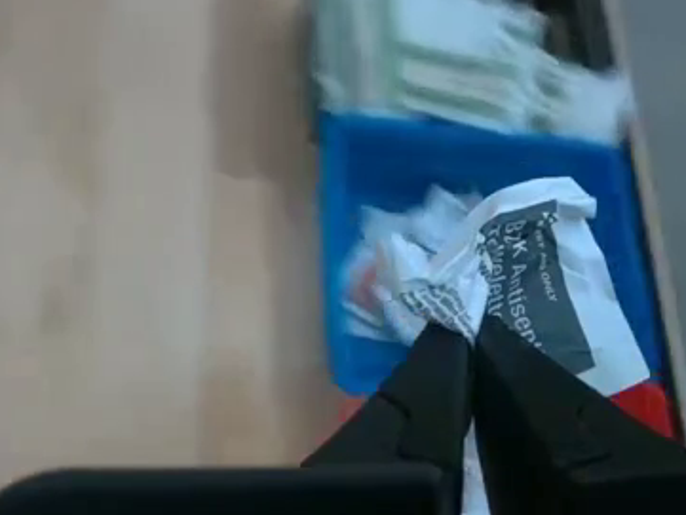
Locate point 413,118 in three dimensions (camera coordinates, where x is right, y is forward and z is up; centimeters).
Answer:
(3.1, 25.9, 5.9)

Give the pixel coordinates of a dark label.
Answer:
(536,267)

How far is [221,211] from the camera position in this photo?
28.7cm

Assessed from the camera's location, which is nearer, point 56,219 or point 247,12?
point 56,219

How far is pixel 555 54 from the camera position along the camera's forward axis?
0.32m

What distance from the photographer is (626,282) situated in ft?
0.93

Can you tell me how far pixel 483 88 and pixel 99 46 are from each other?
0.576 feet

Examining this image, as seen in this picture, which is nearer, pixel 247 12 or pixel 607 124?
pixel 607 124

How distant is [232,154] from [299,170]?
3.2cm

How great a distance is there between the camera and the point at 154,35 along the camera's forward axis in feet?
0.98

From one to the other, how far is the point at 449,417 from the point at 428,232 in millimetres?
233

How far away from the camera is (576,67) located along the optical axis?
0.31m

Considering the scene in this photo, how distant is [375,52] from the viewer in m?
0.28

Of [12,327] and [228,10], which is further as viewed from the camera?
[228,10]

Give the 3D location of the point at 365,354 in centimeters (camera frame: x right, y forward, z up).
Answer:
(1.1, 28.5, -4.4)

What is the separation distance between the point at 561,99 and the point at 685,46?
1752mm

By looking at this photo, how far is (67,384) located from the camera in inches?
9.93

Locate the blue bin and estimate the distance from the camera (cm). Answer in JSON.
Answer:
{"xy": [388, 160], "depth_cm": 28.3}

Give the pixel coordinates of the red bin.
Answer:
[641, 407]

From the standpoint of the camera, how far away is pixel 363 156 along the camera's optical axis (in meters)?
0.28
